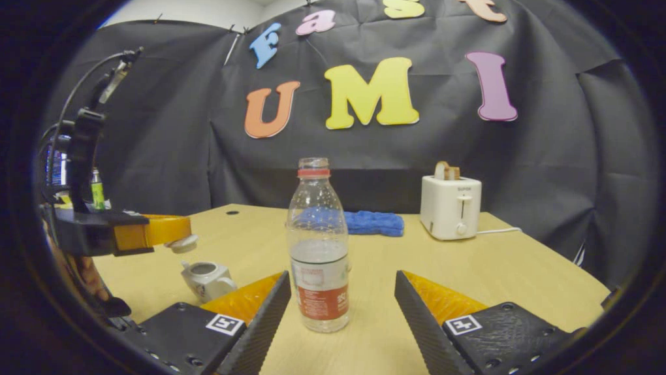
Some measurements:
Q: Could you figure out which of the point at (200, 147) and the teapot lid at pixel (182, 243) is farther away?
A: point at (200, 147)
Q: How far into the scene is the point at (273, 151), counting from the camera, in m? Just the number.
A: 0.94
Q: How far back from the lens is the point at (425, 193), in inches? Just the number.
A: 24
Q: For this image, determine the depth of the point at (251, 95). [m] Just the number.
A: 1.03
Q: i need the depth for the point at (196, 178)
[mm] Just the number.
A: 1106
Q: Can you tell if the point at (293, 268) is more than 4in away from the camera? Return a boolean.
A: True
